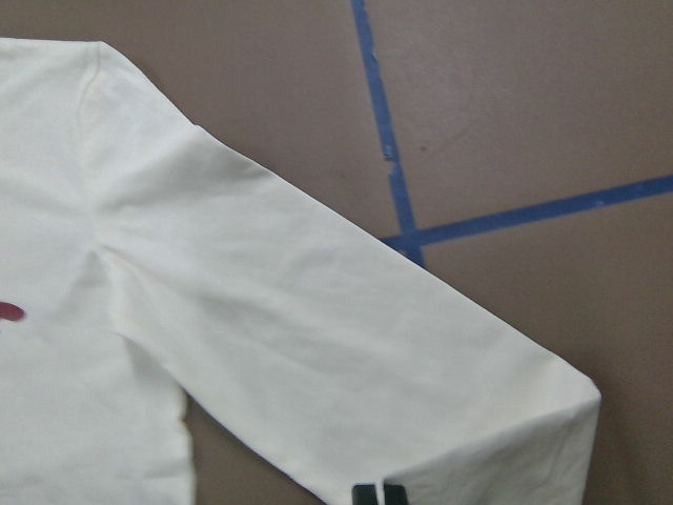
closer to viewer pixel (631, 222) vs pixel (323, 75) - Pixel (631, 222).
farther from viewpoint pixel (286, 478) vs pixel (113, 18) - Pixel (113, 18).
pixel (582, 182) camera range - 0.289 m.
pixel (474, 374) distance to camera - 0.273 m.
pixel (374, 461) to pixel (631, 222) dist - 0.199 m.
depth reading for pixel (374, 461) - 0.273 m.
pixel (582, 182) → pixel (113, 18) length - 0.371 m.
